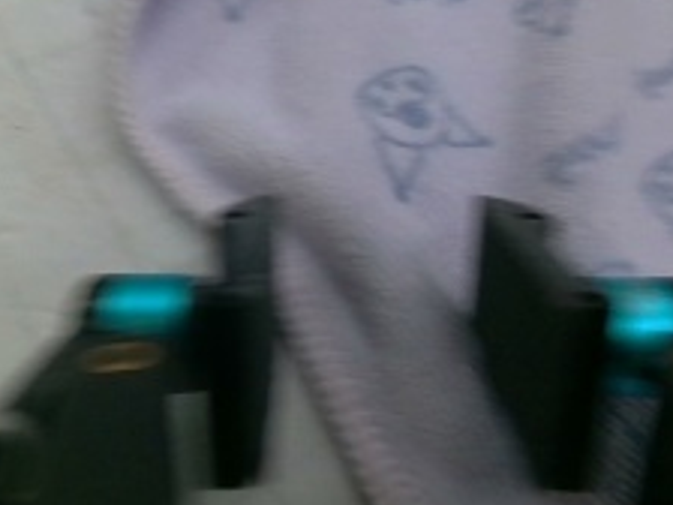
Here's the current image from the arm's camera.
> Which lies at a shorter distance from the camera: point (x=428, y=121) or point (x=572, y=308)?
Point (x=572, y=308)
> Report the depth value at point (x=241, y=470).
80 millimetres
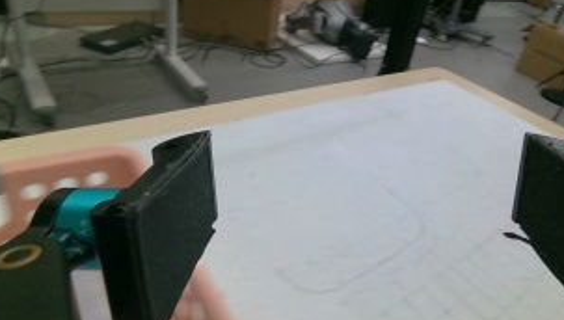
> Which lies at a shorter distance from the camera: point (x=466, y=173) or point (x=293, y=62)?
Point (x=466, y=173)
> Report the depth value at point (x=209, y=2).
2293 millimetres
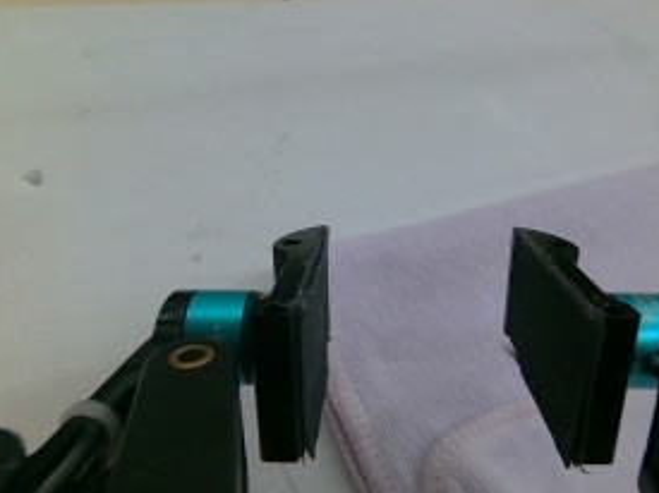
> Which lies at a shorter distance from the camera: point (x=542, y=166) or point (x=552, y=348)?
Point (x=552, y=348)
> Report the depth value at point (x=216, y=300).
82 millimetres
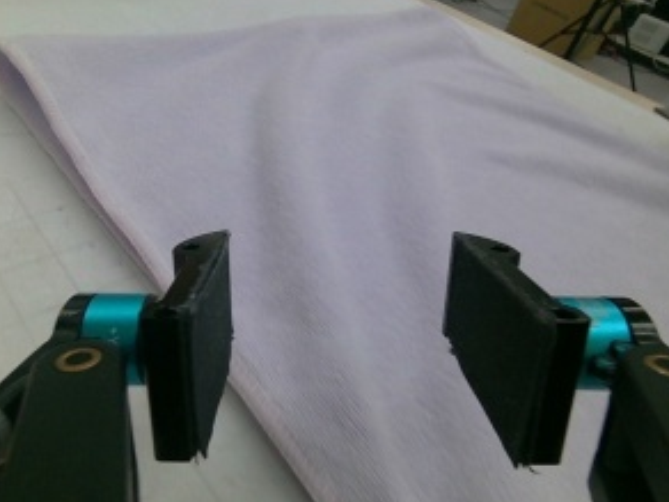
> Which lies at a shorter distance from the camera: point (x=626, y=317) or point (x=408, y=457)?
Point (x=626, y=317)
> Report the depth value at point (x=246, y=455).
140 millimetres
